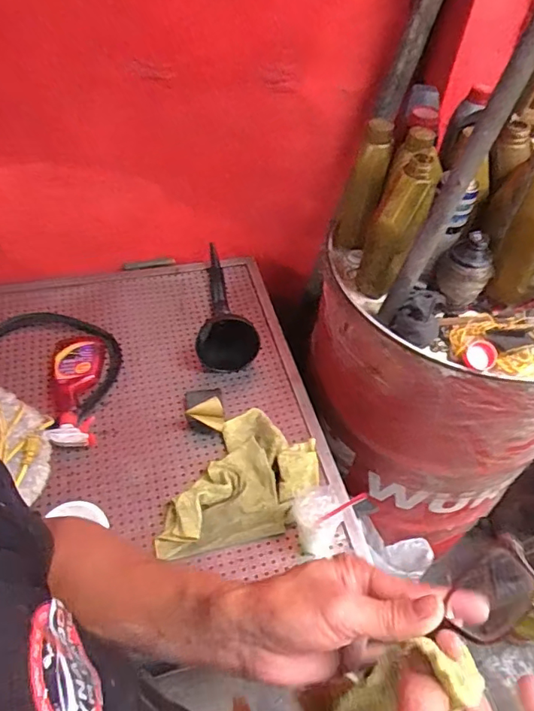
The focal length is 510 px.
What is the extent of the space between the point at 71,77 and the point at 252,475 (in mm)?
797

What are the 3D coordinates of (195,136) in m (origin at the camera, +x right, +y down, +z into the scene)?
(-0.153, -0.467, 1.090)

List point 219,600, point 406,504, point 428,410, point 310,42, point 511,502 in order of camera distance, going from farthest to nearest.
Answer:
point 511,502, point 406,504, point 310,42, point 428,410, point 219,600

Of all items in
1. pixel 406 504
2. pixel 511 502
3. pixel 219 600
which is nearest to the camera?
pixel 219 600

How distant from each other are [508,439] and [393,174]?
505 millimetres

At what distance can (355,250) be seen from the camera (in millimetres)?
963

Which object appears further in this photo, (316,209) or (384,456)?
(316,209)

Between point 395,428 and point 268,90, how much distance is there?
73.6 cm

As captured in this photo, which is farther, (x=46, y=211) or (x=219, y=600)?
(x=46, y=211)

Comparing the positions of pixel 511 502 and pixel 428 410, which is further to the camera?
pixel 511 502

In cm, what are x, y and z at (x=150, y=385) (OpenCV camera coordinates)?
(-23.2, 6.1, 102.1)

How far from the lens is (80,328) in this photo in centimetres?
107.5

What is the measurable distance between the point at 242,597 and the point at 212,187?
1.024 meters

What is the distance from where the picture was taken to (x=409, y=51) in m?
0.969

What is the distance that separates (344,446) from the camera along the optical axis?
1099mm

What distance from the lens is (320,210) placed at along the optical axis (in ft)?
3.977

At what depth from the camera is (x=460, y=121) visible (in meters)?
0.984

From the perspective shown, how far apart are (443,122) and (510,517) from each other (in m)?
1.003

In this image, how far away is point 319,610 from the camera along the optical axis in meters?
0.292

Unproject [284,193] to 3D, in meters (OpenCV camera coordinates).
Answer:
(0.041, -0.377, 1.192)

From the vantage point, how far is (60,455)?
2.935ft

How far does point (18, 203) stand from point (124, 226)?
22.4 cm

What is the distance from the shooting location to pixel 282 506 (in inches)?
33.44
